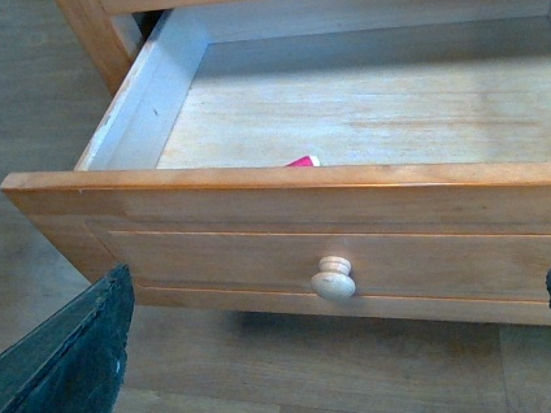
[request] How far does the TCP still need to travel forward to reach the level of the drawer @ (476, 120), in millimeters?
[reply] 286 mm.
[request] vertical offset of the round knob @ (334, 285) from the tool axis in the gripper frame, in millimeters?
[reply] In the gripper frame, the vertical correction needed to align with the round knob @ (334, 285) is 132 mm down.
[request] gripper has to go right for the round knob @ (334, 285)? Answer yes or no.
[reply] yes
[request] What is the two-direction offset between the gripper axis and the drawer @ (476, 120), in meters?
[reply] Aligning the claw with the drawer @ (476, 120) in the gripper's own frame takes 0.132 m to the right and 0.102 m down.
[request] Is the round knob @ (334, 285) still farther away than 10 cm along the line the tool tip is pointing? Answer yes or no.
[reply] yes
